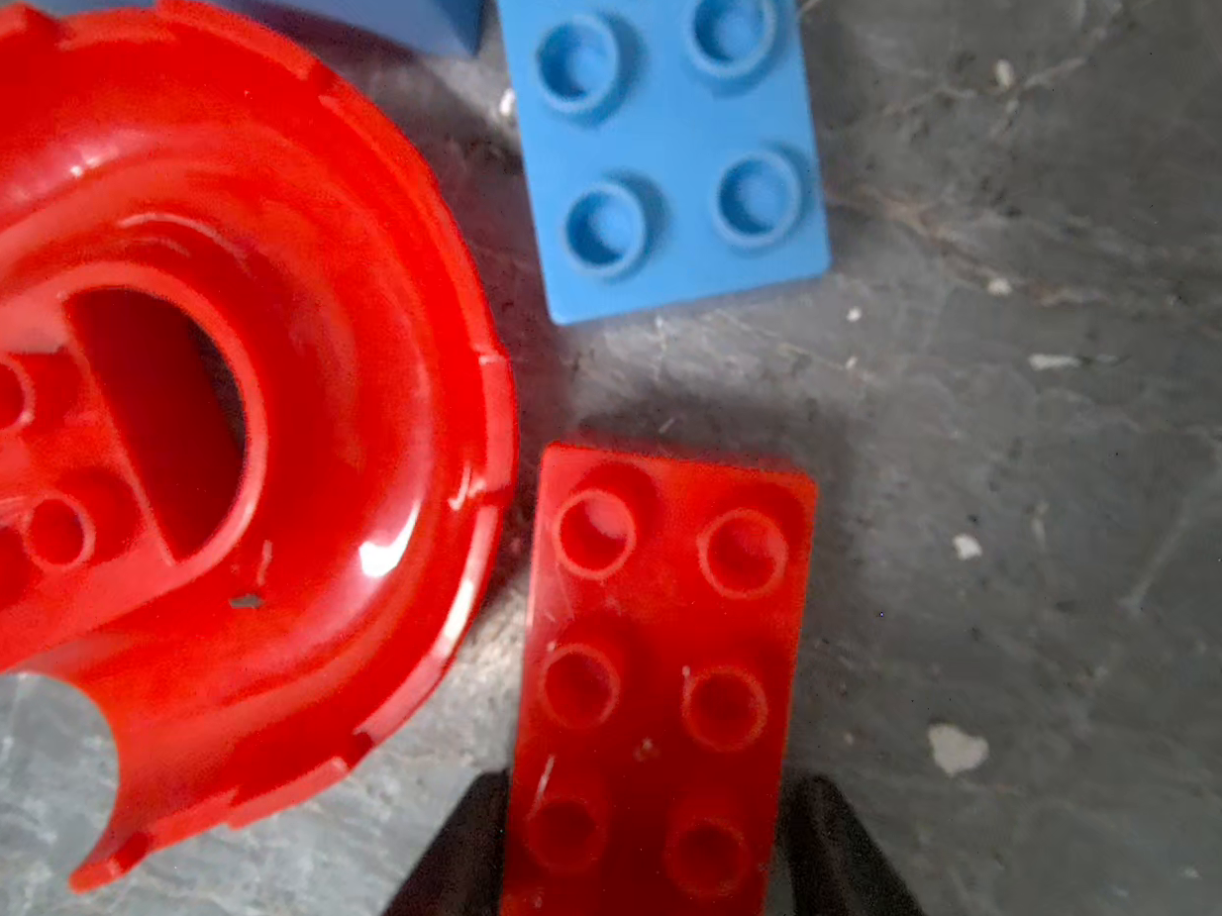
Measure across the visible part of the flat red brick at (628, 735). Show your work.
Actual size ~ 3.0 cm
Edges: (518, 722), (783, 755)
Size in the image = sqrt((783 - 518)**2 + (755 - 722)**2) = 267 px
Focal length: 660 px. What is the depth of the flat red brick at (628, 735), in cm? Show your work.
Distance = focal length * actual size / size in the image = 660 * 3.0 / 267 = 7.4 cm
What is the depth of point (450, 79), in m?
0.092
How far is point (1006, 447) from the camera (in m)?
0.090
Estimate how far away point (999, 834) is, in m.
0.094
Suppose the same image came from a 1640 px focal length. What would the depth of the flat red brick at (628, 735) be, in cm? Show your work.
Distance = focal length * actual size / size in the image = 1640 * 3.0 / 267 = 18.4 cm
